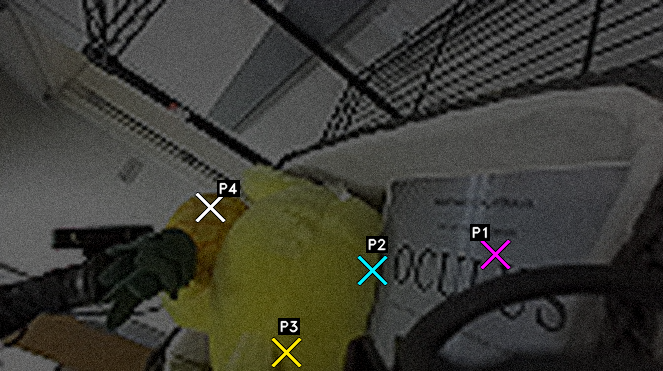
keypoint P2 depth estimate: 28.8 cm
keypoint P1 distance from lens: 20.5 cm
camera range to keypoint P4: 33.8 cm
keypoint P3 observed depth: 26.3 cm
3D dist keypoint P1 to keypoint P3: 16.7 cm
